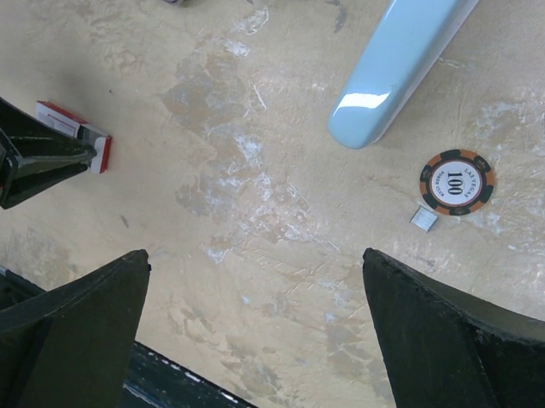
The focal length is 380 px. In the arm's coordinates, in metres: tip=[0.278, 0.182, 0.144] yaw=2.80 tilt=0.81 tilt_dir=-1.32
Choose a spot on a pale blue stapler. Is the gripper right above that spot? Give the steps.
Pale blue stapler: at (402, 60)
Going straight down, the gripper lands at: (350, 221)
Error right in the picture ≈ 0.038 m
Error up in the picture ≈ 0.093 m
Picture right, in the arm's axes = (cos(yaw), sin(yaw)) = (cos(2.80), sin(2.80)) = (-0.942, 0.335)
Picture up, in the arm's axes = (-sin(yaw), cos(yaw)) = (-0.335, -0.942)
Move = error right × picture right + error up × picture up = 0.038 × (-0.942, 0.335) + 0.093 × (-0.335, -0.942) = (-0.067, -0.075) m
Target = tip + move = (0.278, 0.182) + (-0.067, -0.075) = (0.211, 0.107) m
Length of the move = √((-0.067)² + (-0.075)²) = 0.101 m
Lined up (within 0.02 m)? 0.101 ≥ 0.02, so no
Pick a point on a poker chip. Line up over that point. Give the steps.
Poker chip: at (456, 182)
Going straight down, the gripper lands at: (350, 221)
Error right in the picture ≈ 0.064 m
Error up in the picture ≈ 0.031 m
Picture right, in the arm's axes = (cos(yaw), sin(yaw)) = (cos(2.80), sin(2.80)) = (-0.942, 0.335)
Picture up, in the arm's axes = (-sin(yaw), cos(yaw)) = (-0.335, -0.942)
Move = error right × picture right + error up × picture up = 0.064 × (-0.942, 0.335) + 0.031 × (-0.335, -0.942) = (-0.071, -0.008) m
Target = tip + move = (0.278, 0.182) + (-0.071, -0.008) = (0.207, 0.174) m
Length of the move = √((-0.071)² + (-0.008)²) = 0.071 m
Lined up before the move (within 0.02 m)? 0.071 ≥ 0.02, so no
